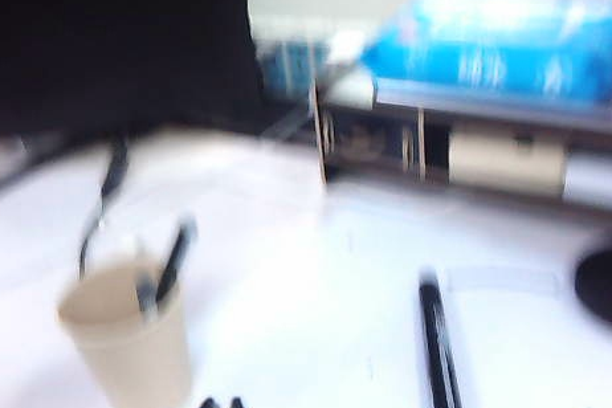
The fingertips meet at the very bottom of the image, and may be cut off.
Is the cup at [127, 351] located on the left relative to the gripper in this image? Return a boolean.
Answer: true
Teleop check — nudging the hand 40 centimeters forward, would it still be short of the cup at [127, 351]? Return a boolean.
Answer: false
The marker at [440, 357], left of the hand or right of it?
Answer: Easy: right.
